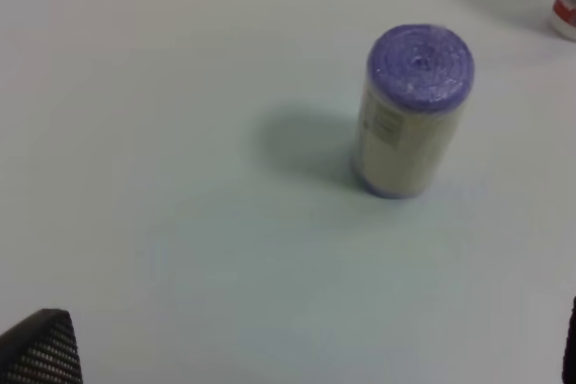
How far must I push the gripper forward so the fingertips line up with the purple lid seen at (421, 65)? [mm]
Approx. 255 mm
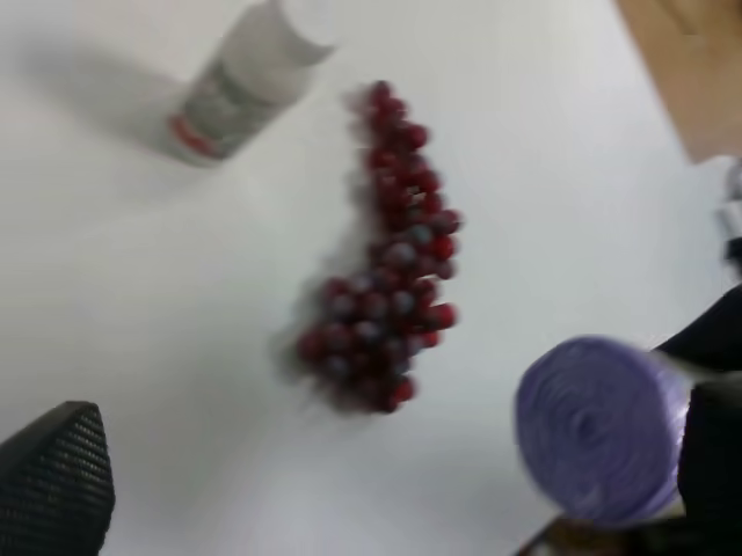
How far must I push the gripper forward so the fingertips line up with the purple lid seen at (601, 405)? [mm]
Approx. 100 mm
